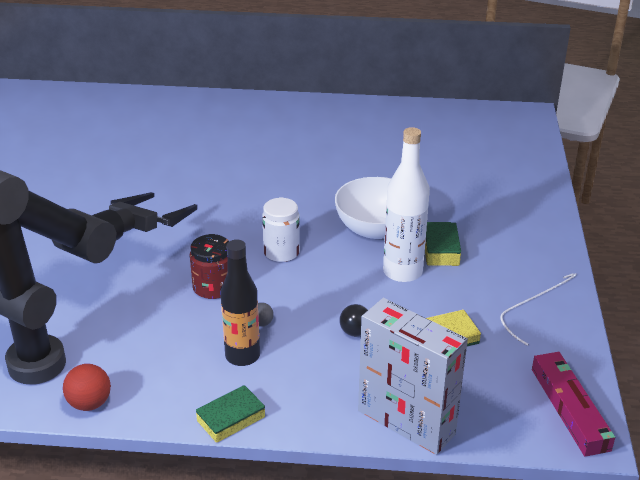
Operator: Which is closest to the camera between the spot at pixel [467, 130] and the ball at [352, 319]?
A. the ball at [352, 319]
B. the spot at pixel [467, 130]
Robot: A. the ball at [352, 319]
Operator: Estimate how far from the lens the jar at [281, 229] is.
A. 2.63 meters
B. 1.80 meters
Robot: B. 1.80 meters
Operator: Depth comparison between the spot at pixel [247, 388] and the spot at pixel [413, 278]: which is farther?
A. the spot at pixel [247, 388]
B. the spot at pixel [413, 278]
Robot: B. the spot at pixel [413, 278]
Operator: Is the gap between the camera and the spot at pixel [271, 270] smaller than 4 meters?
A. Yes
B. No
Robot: A. Yes
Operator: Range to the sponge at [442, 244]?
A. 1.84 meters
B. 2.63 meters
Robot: A. 1.84 meters
